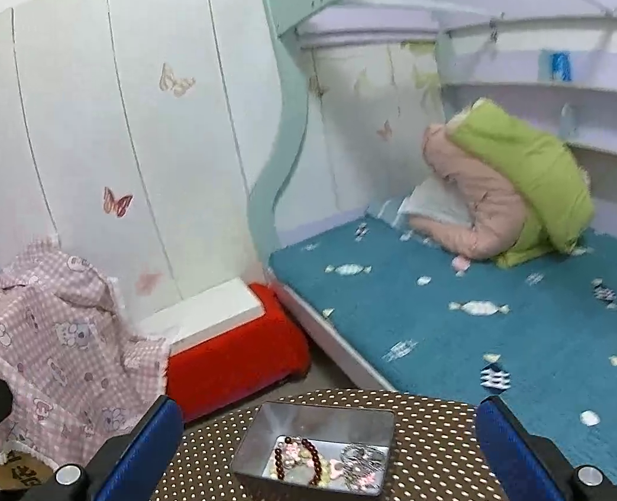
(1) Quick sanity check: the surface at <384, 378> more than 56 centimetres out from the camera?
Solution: yes
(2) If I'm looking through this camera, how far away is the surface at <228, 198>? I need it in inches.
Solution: It's roughly 58.1 inches from the lens.
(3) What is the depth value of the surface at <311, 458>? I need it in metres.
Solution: That's 0.347 metres.
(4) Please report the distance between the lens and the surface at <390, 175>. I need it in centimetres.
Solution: Roughly 176.8 centimetres from the viewpoint.
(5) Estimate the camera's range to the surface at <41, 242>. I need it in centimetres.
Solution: Estimated at 113.2 centimetres.
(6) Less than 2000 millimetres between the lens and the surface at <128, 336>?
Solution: yes
